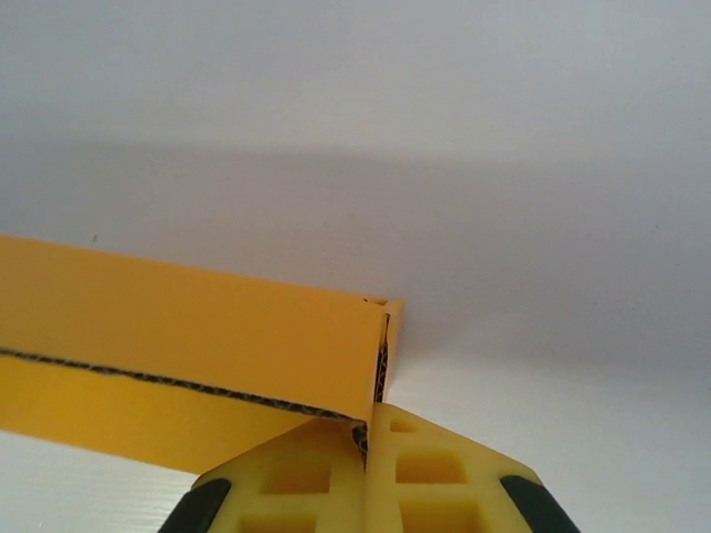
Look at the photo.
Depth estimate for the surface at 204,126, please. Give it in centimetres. approximately 21.9 cm
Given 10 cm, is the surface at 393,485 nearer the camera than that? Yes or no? yes
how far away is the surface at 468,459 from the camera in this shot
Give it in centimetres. approximately 6.9 cm
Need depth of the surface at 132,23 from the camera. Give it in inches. approximately 9.2 in
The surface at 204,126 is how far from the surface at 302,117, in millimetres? approximately 50 mm
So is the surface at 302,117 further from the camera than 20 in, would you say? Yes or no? no
